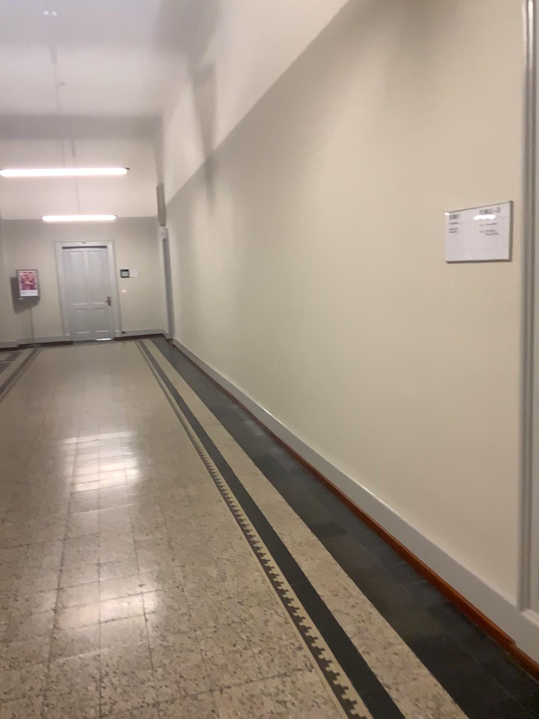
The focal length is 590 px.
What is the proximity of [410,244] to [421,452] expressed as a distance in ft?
3.37

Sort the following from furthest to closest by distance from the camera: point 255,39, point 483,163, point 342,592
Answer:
point 255,39 > point 342,592 > point 483,163

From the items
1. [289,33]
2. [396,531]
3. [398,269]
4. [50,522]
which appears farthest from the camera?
[289,33]

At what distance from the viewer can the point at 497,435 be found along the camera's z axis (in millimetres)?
2359

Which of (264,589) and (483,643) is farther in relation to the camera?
(264,589)

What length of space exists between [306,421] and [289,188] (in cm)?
181

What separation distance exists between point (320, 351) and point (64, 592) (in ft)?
7.20

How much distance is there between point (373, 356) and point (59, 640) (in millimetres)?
2097

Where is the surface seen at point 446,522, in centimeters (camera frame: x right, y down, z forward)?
(83, 79, 277)

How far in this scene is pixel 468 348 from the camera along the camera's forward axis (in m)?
2.51

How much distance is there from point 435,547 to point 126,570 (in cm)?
158

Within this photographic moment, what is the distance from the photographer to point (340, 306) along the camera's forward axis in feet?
12.4

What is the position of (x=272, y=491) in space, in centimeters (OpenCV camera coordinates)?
(3, 97, 414)

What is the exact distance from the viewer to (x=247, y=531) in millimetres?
3561

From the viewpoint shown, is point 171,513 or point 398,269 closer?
point 398,269

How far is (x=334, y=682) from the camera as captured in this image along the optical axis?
2.22 metres

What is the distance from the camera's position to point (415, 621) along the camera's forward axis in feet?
8.40

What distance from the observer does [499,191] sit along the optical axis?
2221mm

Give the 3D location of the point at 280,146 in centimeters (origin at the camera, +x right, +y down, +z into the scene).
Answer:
(10, -165, 478)

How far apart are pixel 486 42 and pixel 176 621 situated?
2687 mm

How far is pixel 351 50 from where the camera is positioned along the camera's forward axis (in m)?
3.39

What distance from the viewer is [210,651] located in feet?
7.97

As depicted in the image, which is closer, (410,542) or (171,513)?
(410,542)
